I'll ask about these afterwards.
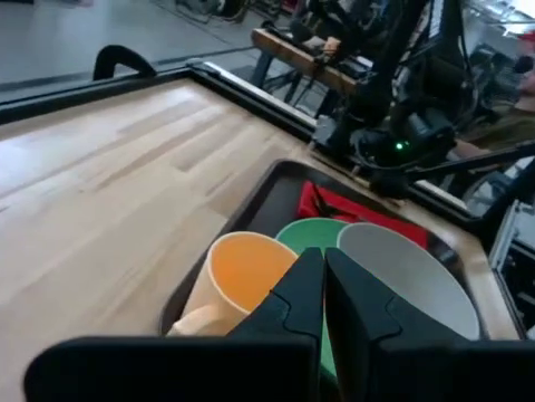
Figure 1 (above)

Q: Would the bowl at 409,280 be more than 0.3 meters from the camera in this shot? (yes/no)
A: Yes
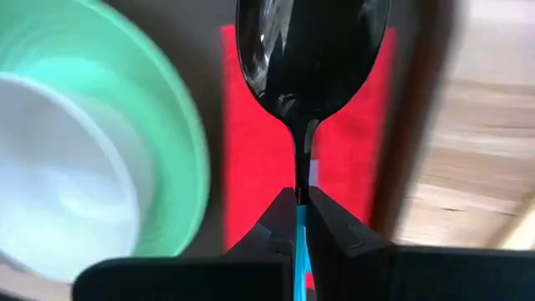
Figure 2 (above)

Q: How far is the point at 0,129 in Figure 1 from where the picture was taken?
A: 0.425 meters
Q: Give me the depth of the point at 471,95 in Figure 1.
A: 0.536 meters
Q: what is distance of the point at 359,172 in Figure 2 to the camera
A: 0.213 meters
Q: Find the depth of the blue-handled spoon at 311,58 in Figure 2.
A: 0.084 meters
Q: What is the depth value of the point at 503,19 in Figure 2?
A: 0.172 meters
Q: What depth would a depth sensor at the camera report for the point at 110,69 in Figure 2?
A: 0.229 meters
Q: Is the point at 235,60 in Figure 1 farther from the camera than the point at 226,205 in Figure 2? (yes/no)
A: Yes
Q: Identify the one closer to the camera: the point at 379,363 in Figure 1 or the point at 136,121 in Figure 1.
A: The point at 379,363 in Figure 1
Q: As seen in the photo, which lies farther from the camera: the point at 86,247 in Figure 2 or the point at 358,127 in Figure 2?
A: The point at 86,247 in Figure 2
